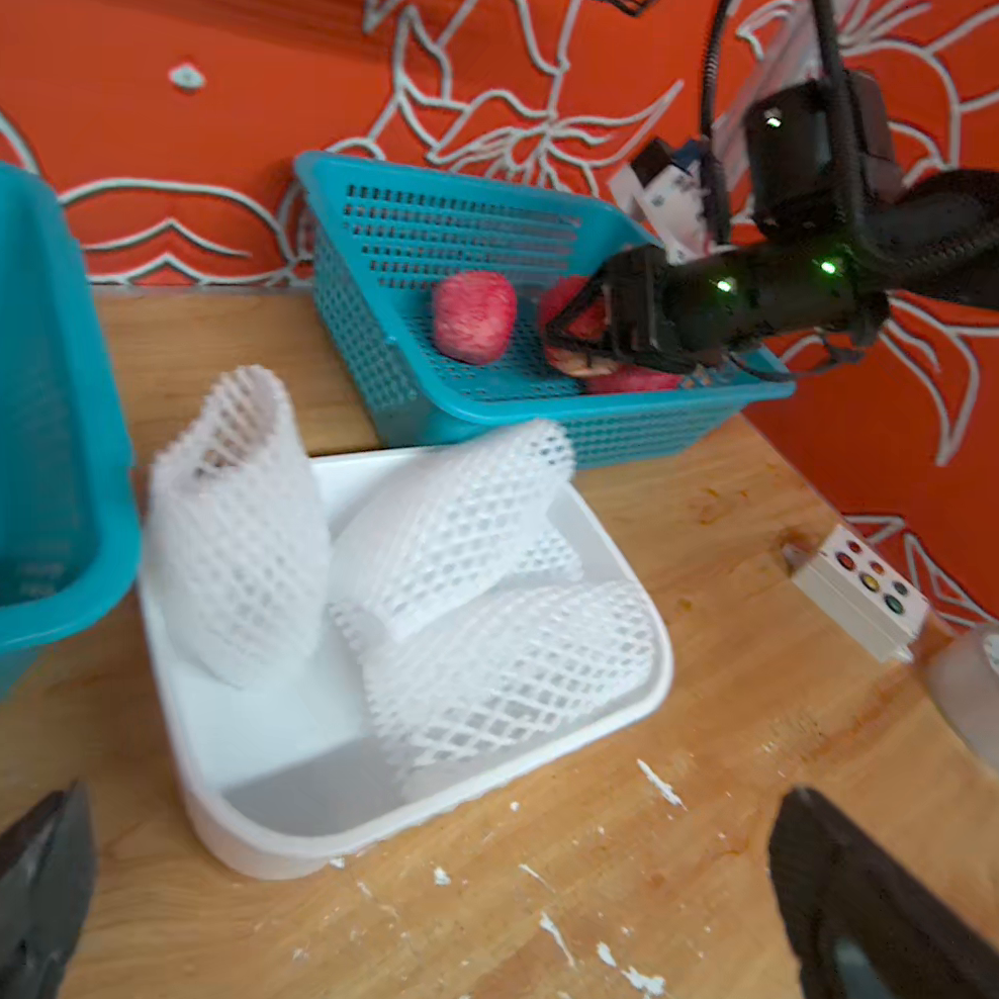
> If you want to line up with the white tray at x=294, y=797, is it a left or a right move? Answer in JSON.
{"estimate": "left"}
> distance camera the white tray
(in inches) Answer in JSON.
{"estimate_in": 11.4}
